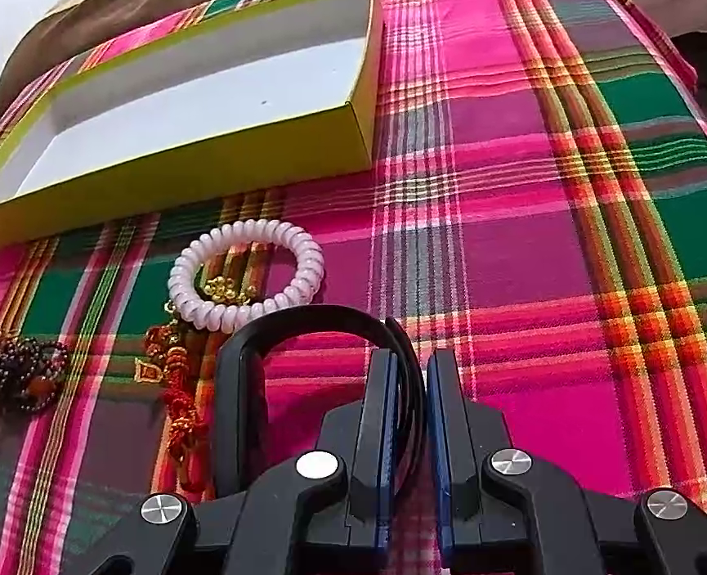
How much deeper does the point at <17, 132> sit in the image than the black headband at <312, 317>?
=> 0.172 m
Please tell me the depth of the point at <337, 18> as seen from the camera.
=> 0.282 m
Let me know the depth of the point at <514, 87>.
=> 0.210 m
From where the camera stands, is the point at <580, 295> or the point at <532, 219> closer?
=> the point at <580, 295>
